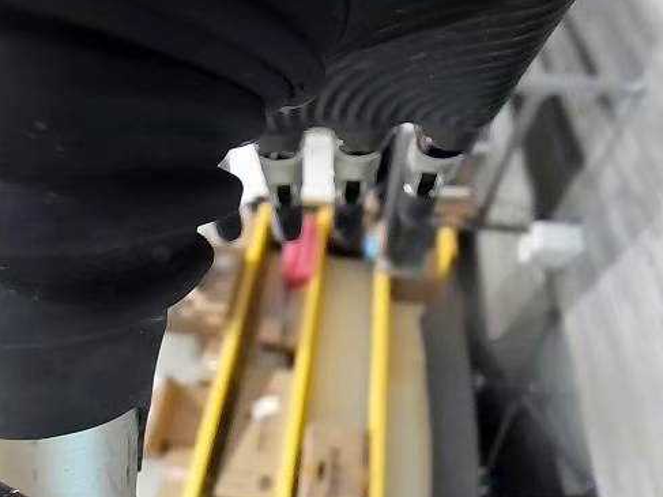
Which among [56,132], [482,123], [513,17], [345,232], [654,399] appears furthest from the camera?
[654,399]

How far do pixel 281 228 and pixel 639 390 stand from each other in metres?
1.275

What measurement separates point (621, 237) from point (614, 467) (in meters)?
0.630

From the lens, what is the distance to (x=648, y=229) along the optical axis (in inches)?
45.34

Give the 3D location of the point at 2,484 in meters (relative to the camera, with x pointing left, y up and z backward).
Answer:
(0.051, -0.036, -0.057)

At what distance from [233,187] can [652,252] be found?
1.341m

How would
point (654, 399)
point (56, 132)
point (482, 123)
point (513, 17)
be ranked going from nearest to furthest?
point (56, 132) < point (513, 17) < point (482, 123) < point (654, 399)

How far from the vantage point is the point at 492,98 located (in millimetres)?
95

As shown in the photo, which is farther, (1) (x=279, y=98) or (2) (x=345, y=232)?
(2) (x=345, y=232)

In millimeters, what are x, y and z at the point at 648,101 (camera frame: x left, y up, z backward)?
(-841, 386, -1221)

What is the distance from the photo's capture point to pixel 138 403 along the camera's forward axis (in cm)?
6.7

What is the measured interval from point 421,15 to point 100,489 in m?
0.092

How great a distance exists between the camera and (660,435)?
99.9cm

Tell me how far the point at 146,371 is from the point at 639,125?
4.936 feet

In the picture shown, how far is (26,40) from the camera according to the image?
4.0 centimetres

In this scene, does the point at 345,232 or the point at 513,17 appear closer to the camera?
the point at 513,17

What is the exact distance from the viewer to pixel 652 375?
1.055 metres

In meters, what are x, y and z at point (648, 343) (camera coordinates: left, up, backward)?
(-0.785, -0.241, -1.087)

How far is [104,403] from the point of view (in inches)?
2.38

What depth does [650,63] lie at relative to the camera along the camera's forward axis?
1232mm

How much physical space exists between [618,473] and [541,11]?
1416 mm

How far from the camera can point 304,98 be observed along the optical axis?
74 millimetres
